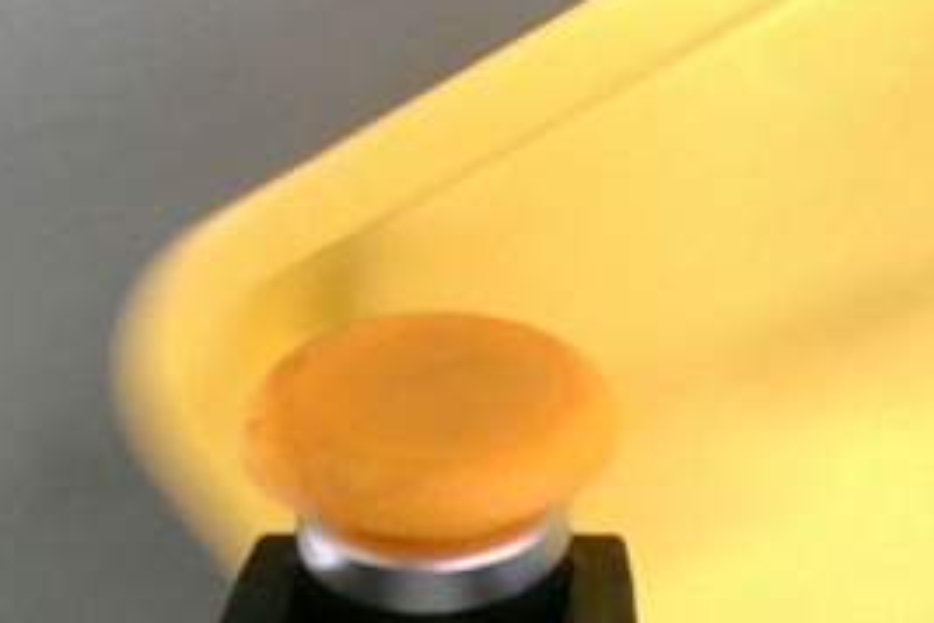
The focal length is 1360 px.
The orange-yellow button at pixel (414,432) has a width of 3.7 centimetres.
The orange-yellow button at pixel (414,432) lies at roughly 13.2 centimetres from the camera.
